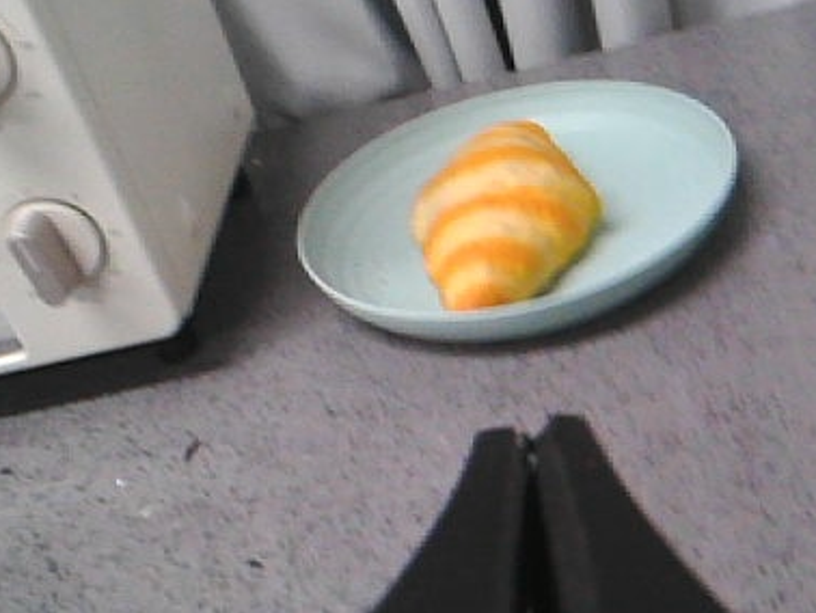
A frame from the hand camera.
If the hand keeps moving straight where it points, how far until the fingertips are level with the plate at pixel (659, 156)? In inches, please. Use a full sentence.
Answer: Along where the gripper points, the separation between its tips and the plate at pixel (659, 156) is 15.1 inches.
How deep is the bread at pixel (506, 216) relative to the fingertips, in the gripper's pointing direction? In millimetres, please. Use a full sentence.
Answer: The fingertips would draw level with the bread at pixel (506, 216) after a forward move of 303 millimetres.
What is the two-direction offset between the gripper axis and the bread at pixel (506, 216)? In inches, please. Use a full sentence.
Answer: To line the gripper up with the bread at pixel (506, 216) in its own frame, it should move 0.3 inches to the left and 3.2 inches down.
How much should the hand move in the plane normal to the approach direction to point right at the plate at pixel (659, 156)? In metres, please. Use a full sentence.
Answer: The in-plane displacement from the gripper axis to the plate at pixel (659, 156) amounts to 0.064 metres to the right and 0.080 metres down.
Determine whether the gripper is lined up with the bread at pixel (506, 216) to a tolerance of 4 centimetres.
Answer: No.
